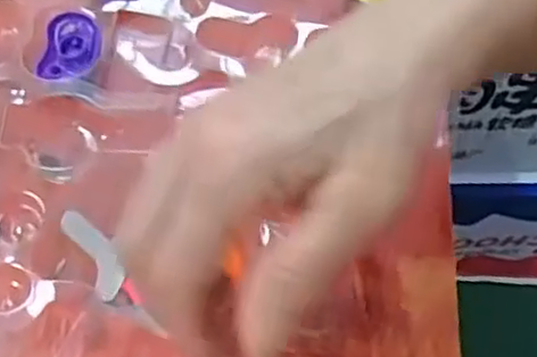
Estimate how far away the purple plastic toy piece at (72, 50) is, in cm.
39.9
